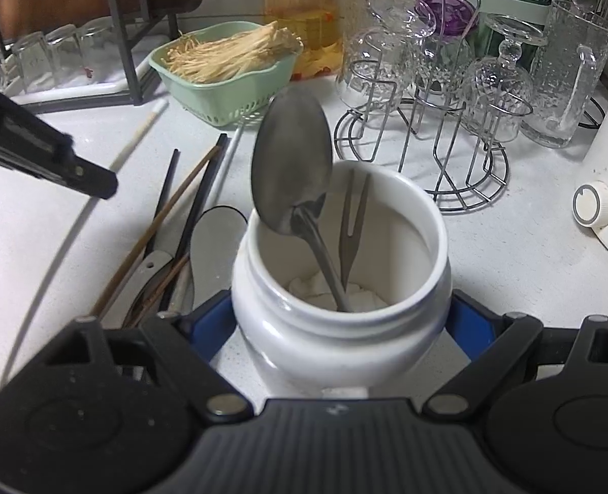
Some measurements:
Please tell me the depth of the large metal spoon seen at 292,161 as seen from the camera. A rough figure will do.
109 millimetres.
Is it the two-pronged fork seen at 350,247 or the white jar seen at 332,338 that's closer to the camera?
The white jar.
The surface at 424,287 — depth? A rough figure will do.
102 millimetres.
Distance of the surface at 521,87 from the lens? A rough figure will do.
267 millimetres.
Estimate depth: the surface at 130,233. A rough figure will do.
276 millimetres.
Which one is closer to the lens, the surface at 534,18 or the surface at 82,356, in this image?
The surface at 82,356.
